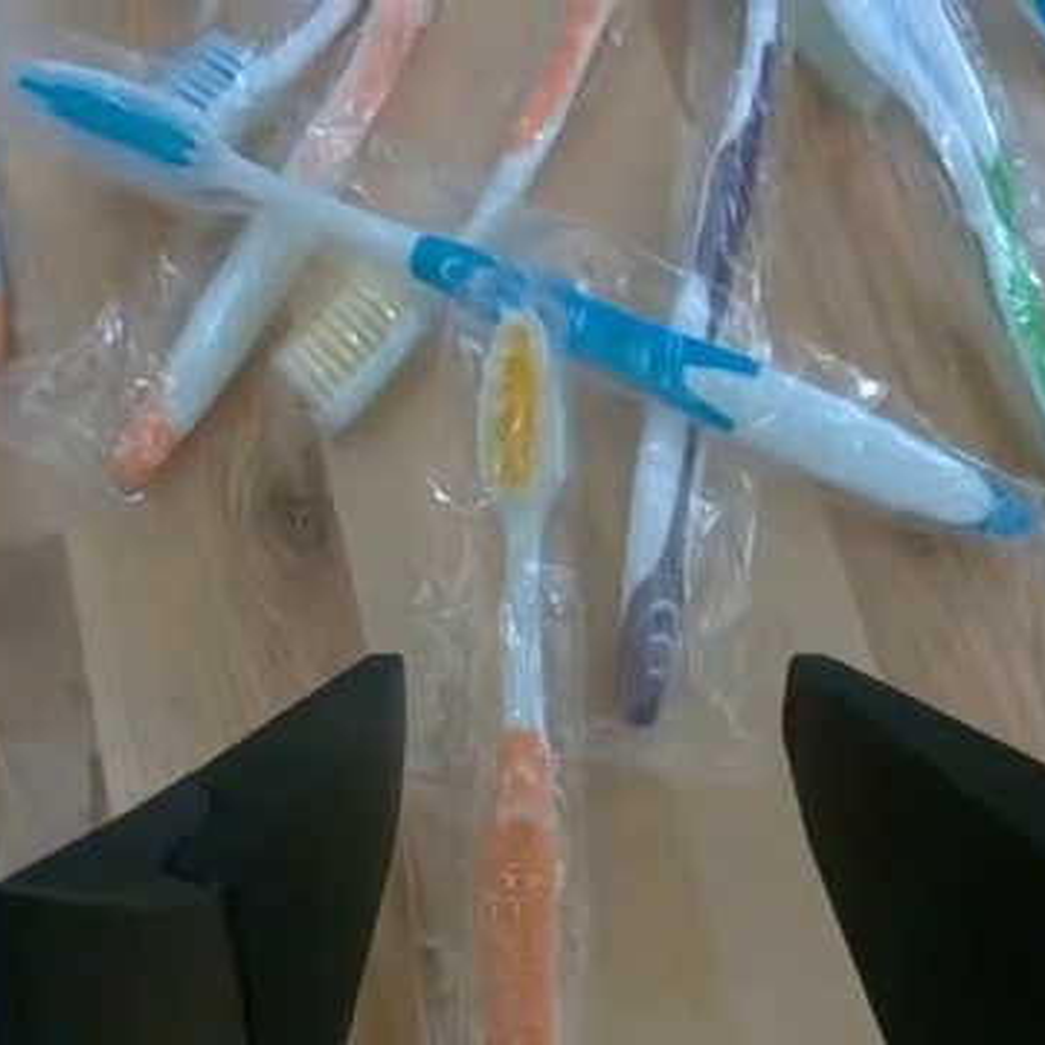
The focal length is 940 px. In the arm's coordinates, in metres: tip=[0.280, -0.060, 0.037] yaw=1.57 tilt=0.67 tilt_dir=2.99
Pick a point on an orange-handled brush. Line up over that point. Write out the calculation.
Orange-handled brush: at (518, 701)
Spot straight below the gripper: (555, 738)
Gap right in the image ≈ -0.007 m
Gap up in the image ≈ 0.006 m
Image right, in the arm's axes = (cos(yaw), sin(yaw)) = (cos(1.57), sin(1.57)) = (0.001, 1.000)
Image up, in the arm's axes = (-sin(yaw), cos(yaw)) = (-1.000, 0.001)
Move = gap right × image right + gap up × image up = -0.007 × (0.001, 1.000) + 0.006 × (-1.000, 0.001) = (-0.006, -0.007) m
Goal = tip + move = (0.280, -0.060) + (-0.006, -0.007) = (0.274, -0.067) m
Distance to move = √((-0.006)² + (-0.007)²) = 0.009 m
Lined up to begin with (within 0.02 m)? 0.009 < 0.02, so yes
